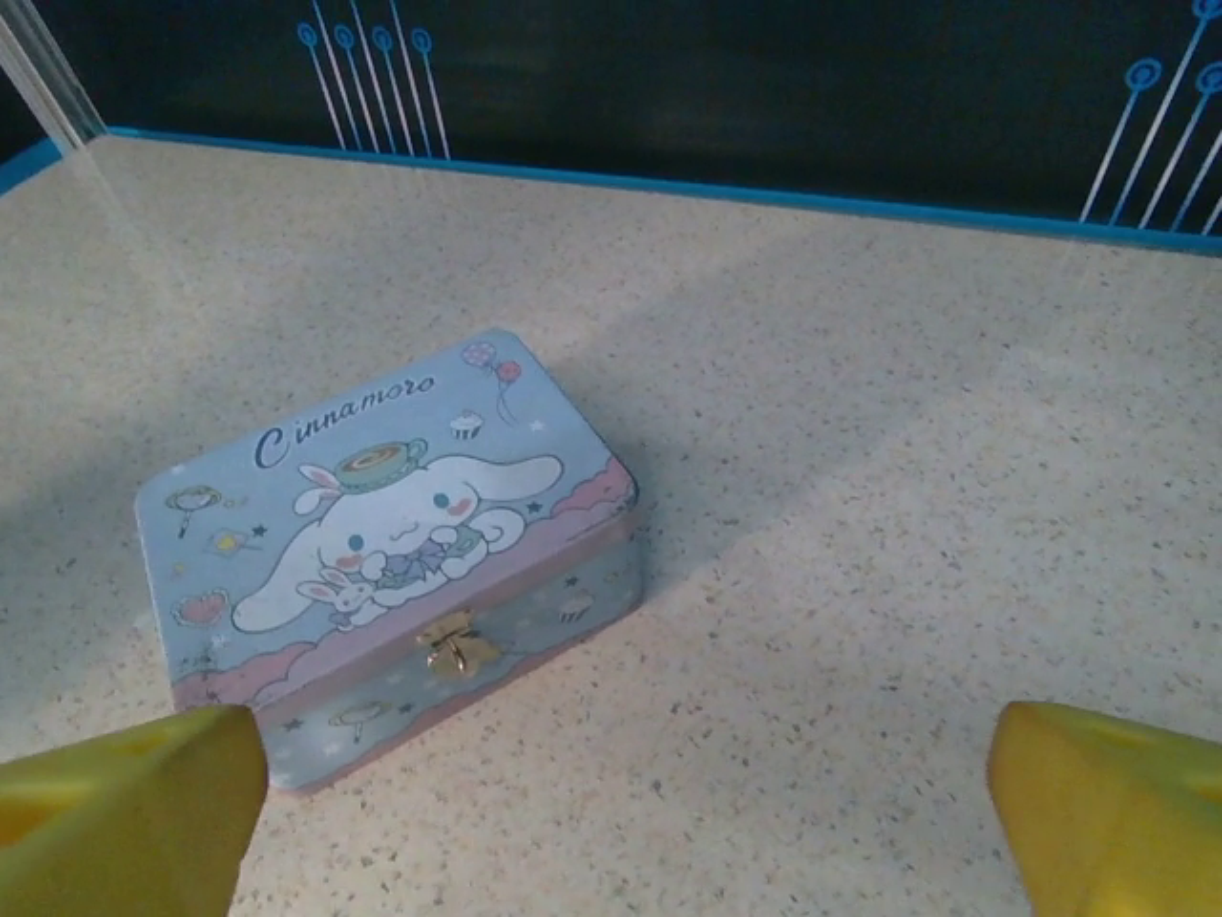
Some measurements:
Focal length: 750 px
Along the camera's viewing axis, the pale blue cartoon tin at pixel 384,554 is 27.2 centimeters out.
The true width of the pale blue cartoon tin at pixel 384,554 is 17.2 centimeters.
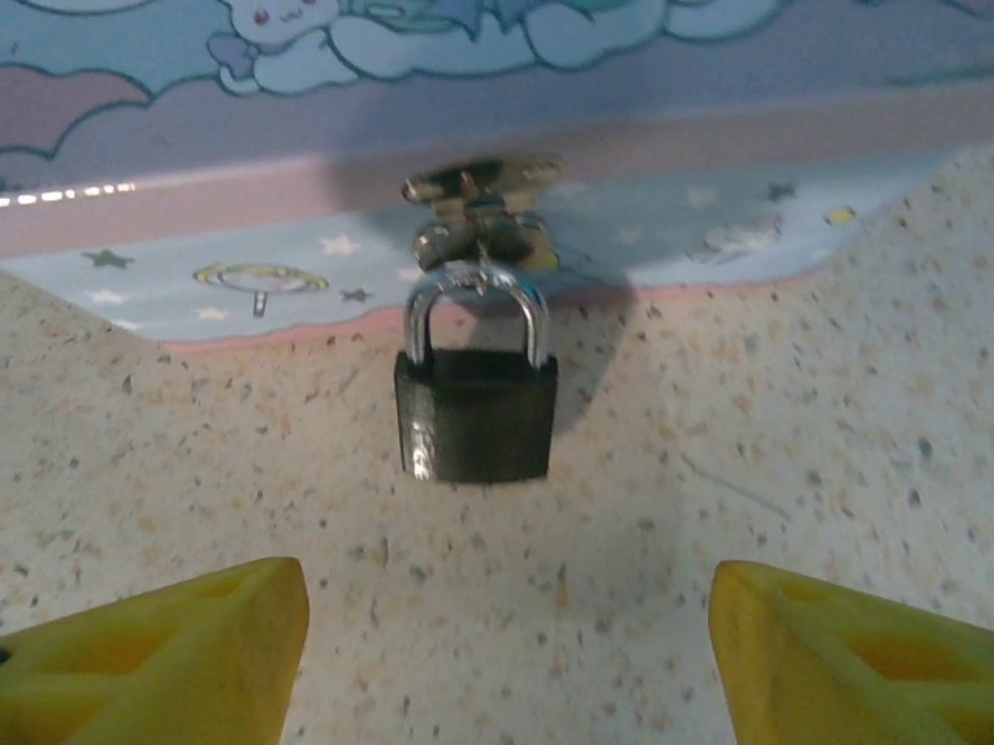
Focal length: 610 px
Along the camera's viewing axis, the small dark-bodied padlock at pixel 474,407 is 11.7 centimeters out.
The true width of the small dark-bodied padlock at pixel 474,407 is 3.1 centimeters.
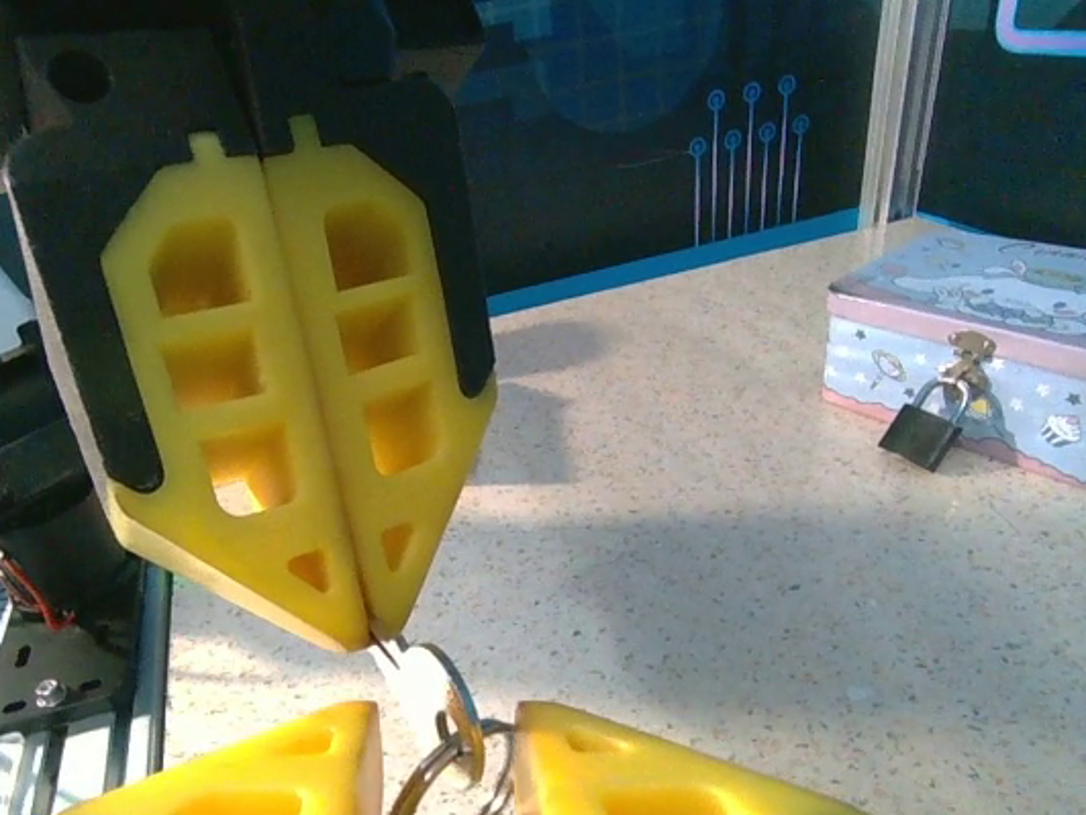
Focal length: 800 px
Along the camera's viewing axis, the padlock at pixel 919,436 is 43.1 centimeters out.
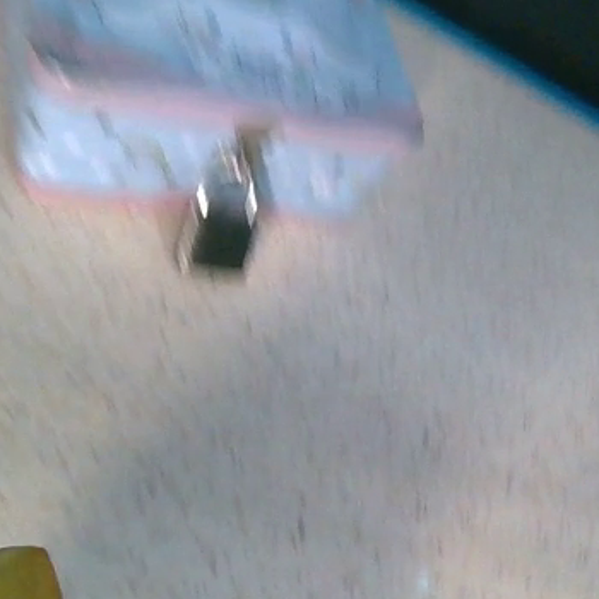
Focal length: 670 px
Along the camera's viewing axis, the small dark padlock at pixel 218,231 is 29.8 centimeters out.
